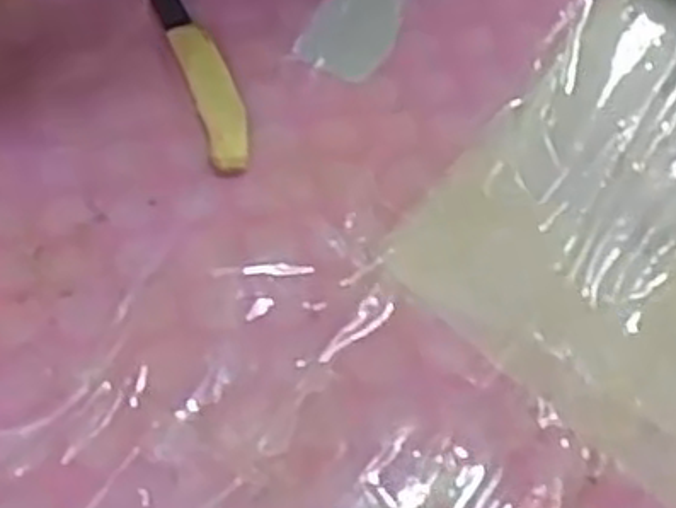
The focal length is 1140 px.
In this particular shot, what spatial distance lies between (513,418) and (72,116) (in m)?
0.14

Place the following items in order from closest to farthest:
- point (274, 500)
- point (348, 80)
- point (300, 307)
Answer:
point (274, 500), point (300, 307), point (348, 80)

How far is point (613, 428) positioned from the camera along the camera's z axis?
0.876ft

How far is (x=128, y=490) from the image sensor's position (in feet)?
0.80

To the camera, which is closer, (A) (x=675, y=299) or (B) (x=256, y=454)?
(B) (x=256, y=454)

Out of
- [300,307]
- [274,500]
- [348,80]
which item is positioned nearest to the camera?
[274,500]

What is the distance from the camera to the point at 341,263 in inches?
11.19

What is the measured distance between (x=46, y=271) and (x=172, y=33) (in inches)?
3.18

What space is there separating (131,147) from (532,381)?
11.7 centimetres

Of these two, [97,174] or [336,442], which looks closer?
[336,442]

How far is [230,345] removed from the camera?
0.878 ft

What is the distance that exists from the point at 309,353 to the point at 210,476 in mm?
38

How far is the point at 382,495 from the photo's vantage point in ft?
0.83

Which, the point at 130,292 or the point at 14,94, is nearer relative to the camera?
the point at 130,292

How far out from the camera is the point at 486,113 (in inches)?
12.40

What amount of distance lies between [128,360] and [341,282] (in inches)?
2.16

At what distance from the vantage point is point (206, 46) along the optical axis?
31.3cm

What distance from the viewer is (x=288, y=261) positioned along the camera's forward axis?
282 millimetres

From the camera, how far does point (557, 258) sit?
0.29 m

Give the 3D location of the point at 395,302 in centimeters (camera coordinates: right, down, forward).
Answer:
(1.4, 1.2, 28.1)

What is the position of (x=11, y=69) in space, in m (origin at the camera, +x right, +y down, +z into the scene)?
(-0.087, -0.049, 0.305)

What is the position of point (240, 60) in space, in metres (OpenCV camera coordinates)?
(-0.027, -0.054, 0.318)
